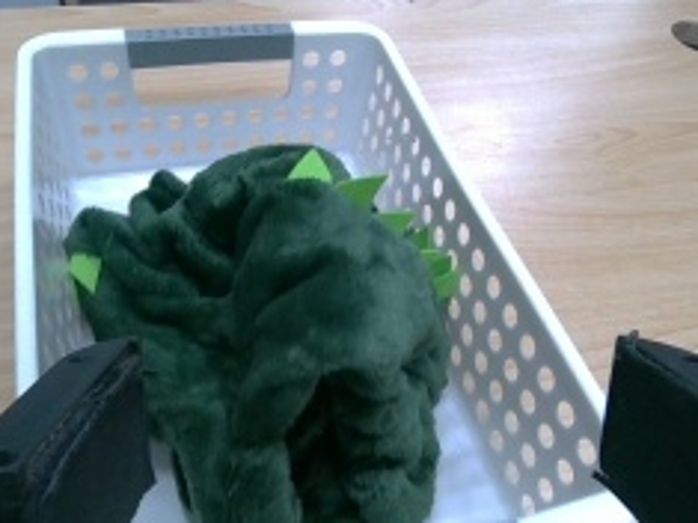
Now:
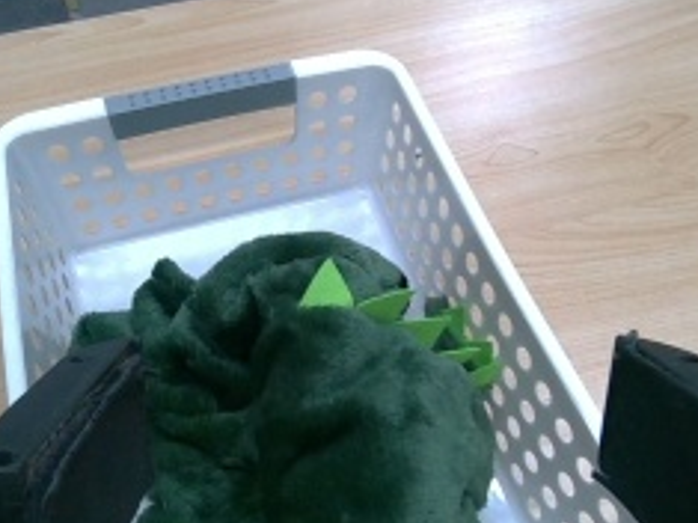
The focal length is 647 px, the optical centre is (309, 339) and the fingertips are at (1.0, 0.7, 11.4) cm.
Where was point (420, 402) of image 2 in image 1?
[385, 254]
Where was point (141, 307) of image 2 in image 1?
[136, 206]
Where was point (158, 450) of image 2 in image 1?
[140, 328]
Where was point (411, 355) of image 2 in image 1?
[380, 225]
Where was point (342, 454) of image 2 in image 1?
[312, 286]
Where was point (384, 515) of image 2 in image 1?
[347, 327]
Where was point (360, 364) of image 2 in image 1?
[335, 228]
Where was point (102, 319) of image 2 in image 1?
[100, 212]
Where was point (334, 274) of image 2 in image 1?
[317, 159]
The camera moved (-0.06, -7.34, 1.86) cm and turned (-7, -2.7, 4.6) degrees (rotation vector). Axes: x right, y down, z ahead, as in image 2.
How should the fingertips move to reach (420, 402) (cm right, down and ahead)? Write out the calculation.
Same point in image 1: (385, 254)
Lens distortion: small
Corrected for the turn = (385, 254) rotated by (7, 2.7, -4.6) degrees = (408, 164)
Shift in y = 164 - 402 = -238 px
Pixels from centre = 164 - 339 = -175 px
Depth = (focal length × move down - pixels from centre × move ahead) / shift = (647 × (-7.34) - (-175) × 1.86) / (-238) = (-4748.98 - (-325.5)) / (-238) = -4423.48 / (-238) = 18.6 cm
Right of the camera = (x - centre x) × depth / focal length = (420 - 309) × 18.6 / 647 = 3.2 cm
Down from the camera = (y - centre y) × depth / focal length = (402 - 339) × 18.6 / 647 = 1.8 cm
Offset = (right, down, depth) - fingertips = (3.2, 1.8, 18.6) - (1.0, 0.7, 11.4) = (2.2, 1.1, 7.2) cm
Between the fingers? no
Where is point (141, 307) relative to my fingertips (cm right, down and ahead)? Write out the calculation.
Same point in image 1: (136, 206)
Lens distortion: small
Corrected for the turn = (136, 206) rotated by (7, 2.7, -4.6) degrees = (150, 137)
Shift in y = 137 - 307 = -170 px
Pixels from centre = 137 - 339 = -202 px
Depth = (focal length × move down - pixels from centre × move ahead) / shift = (647 × (-7.34) - (-202) × 1.86) / (-170) = (-4748.98 - (-375.72)) / (-170) = -4373.26 / (-170) = 25.7 cm
Right of the camera = (x - centre x) × depth / focal length = (141 - 309) × 25.7 / 647 = -6.7 cm
Down from the camera = (y - centre y) × depth / focal length = (307 - 339) × 25.7 / 647 = -1.3 cm
Offset = (right, down, depth) - fingertips = (-6.7, -1.3, 25.7) - (1.0, 0.7, 11.4) = (-7.7, -2.0, 14.3) cm
Between the fingers? no
